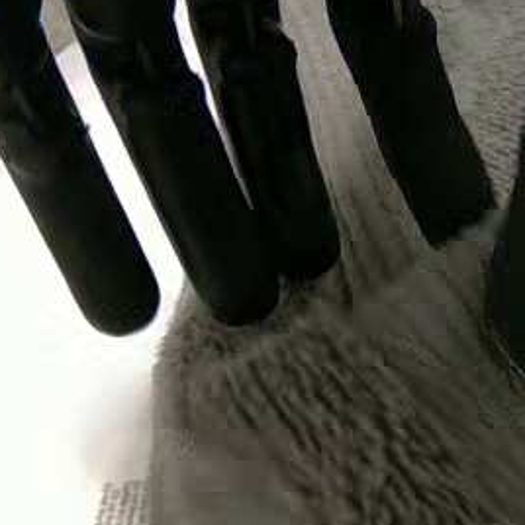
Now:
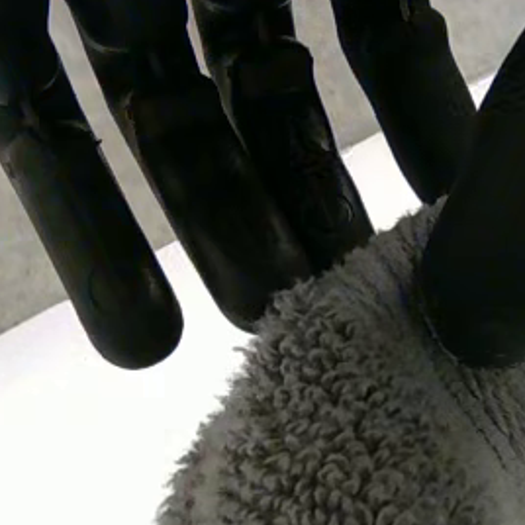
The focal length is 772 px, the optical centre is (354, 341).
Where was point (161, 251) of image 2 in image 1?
hidden
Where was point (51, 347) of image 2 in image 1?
out of view
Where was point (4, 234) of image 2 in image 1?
out of view
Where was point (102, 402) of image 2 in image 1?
out of view
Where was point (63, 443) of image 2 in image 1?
out of view
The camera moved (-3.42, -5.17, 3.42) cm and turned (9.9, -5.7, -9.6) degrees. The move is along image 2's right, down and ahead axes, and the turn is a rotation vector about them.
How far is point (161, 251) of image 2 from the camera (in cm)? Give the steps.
Same point in image 1: hidden, so can't triangulate
Estimated depth ≈ 64.9 cm
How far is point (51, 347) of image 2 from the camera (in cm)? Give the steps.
Same point in image 1: out of view, so can't triangulate
Estimated depth ≈ 53.2 cm
